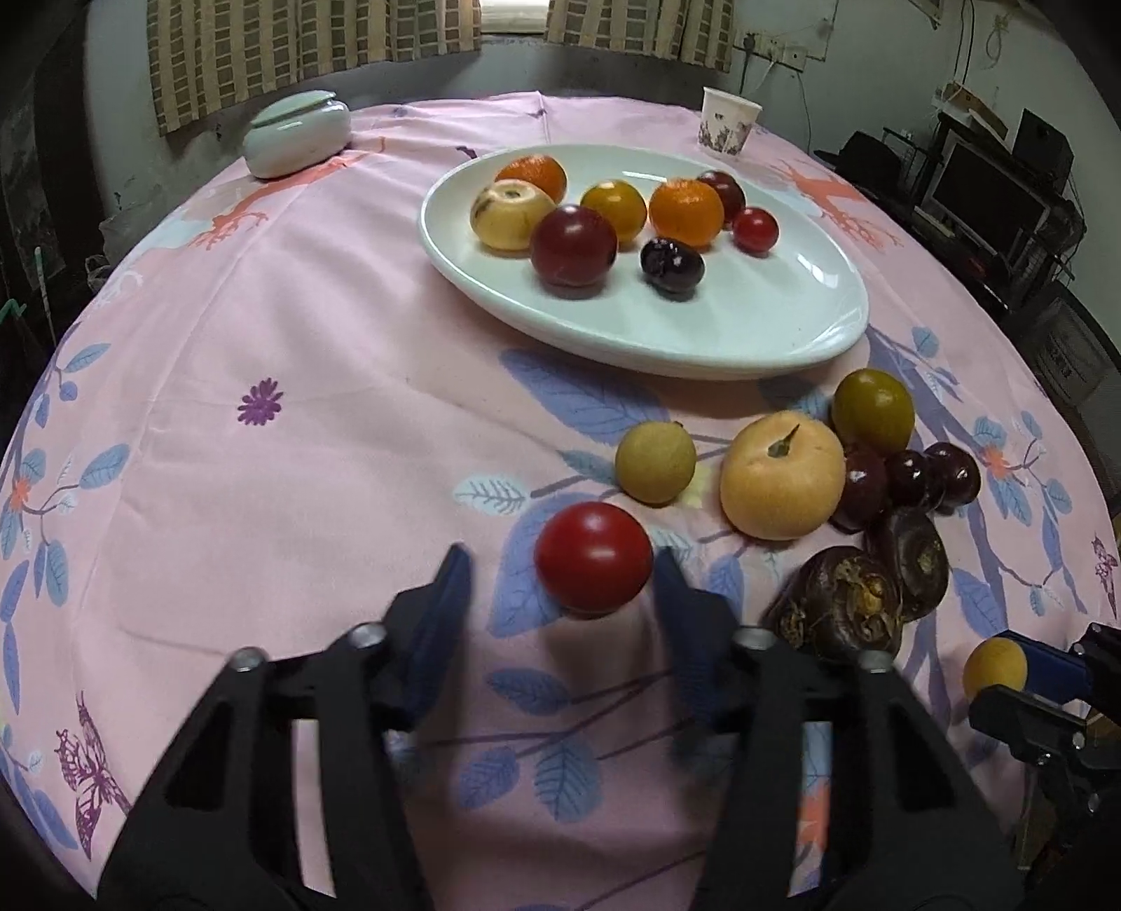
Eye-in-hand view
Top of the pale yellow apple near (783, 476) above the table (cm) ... 2.8
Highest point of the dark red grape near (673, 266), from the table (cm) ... 2.7
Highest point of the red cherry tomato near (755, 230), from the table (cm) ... 3.0
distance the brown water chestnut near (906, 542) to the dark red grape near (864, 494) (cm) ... 2.5
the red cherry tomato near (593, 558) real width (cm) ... 2.9
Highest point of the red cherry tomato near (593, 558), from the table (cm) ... 2.4
